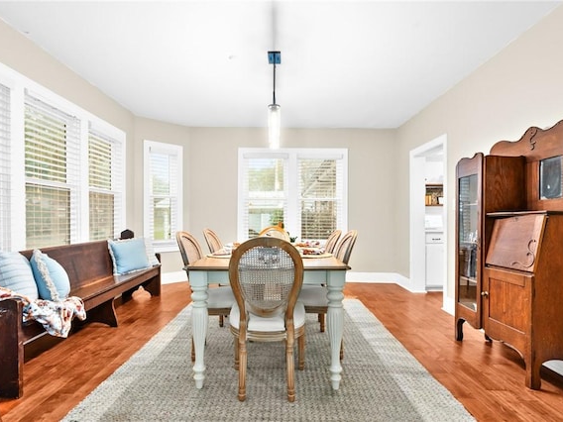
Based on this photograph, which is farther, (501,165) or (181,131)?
(181,131)

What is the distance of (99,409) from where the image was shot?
192cm

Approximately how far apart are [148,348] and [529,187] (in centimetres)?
334

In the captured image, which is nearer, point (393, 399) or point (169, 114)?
point (393, 399)

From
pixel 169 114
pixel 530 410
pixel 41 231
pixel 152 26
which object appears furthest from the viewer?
pixel 169 114

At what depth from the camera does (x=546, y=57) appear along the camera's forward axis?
2632 millimetres

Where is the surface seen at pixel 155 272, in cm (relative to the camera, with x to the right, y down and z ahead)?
(-171, 83, 456)

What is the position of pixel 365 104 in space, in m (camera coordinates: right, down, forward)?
(1.12, -1.42, 4.60)

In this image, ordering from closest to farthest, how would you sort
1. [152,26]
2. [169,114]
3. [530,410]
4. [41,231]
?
1. [530,410]
2. [152,26]
3. [41,231]
4. [169,114]

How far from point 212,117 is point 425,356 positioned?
13.7 feet

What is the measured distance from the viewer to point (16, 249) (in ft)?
9.25

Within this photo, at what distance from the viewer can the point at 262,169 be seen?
582cm

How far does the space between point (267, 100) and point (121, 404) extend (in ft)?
11.9

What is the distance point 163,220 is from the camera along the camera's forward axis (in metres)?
5.52

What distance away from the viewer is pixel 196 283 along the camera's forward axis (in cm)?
217

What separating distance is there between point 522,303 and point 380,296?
2536 millimetres

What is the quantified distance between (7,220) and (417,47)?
3.79 meters

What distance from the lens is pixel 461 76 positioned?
3.70 metres

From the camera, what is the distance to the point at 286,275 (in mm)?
2013

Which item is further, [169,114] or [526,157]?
[169,114]

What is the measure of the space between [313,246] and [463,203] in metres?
1.45

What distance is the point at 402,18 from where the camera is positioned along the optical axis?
2.60 m

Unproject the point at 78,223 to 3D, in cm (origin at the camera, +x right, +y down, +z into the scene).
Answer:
(-231, 14, 383)
